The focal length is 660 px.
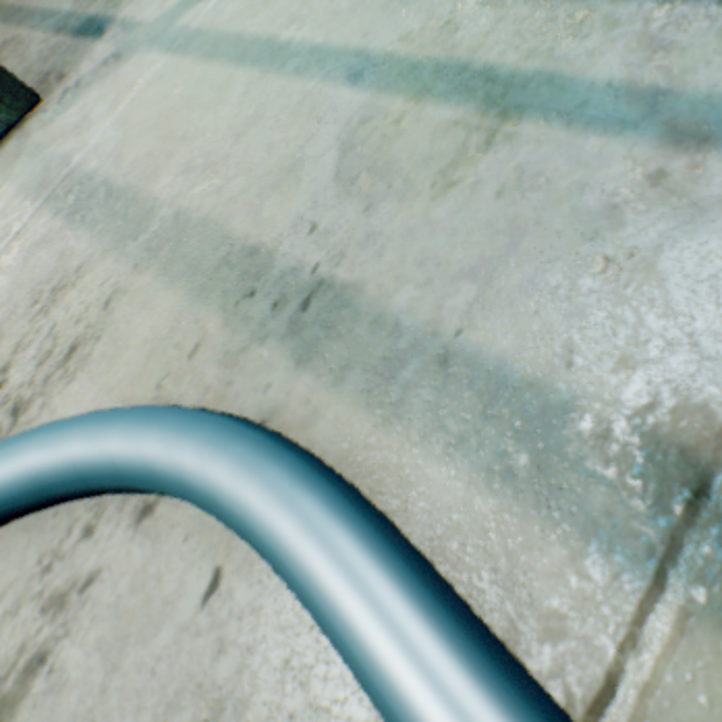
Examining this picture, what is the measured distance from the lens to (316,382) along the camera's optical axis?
0.74 meters

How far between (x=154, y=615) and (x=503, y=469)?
1.26 ft

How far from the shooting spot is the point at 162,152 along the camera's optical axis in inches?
45.5

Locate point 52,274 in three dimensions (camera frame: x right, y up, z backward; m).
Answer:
(-0.49, 0.15, -1.16)

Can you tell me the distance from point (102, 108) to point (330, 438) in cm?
101

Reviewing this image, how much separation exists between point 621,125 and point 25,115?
4.44ft

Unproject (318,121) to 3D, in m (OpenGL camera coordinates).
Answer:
(-0.06, 0.36, -0.96)

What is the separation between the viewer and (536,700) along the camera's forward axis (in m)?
0.46

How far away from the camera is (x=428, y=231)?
746 mm

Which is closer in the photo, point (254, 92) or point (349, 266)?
point (349, 266)

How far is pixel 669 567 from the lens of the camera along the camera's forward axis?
18.9 inches

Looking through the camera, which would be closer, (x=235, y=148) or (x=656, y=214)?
(x=656, y=214)

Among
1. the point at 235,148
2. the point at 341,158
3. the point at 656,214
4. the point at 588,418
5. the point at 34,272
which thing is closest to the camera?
the point at 588,418

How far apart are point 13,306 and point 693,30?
109 centimetres

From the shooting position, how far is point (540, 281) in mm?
636

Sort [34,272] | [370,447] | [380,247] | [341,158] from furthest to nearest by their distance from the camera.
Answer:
[34,272] → [341,158] → [380,247] → [370,447]

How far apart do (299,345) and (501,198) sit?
0.28 metres

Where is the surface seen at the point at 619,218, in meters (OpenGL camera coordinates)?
(0.26, 0.14, -0.61)

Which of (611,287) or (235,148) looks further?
(235,148)

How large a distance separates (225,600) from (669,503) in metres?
0.42

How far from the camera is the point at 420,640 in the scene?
0.49 m

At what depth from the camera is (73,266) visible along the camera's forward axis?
1134 mm

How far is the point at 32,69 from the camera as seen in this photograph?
5.53 feet
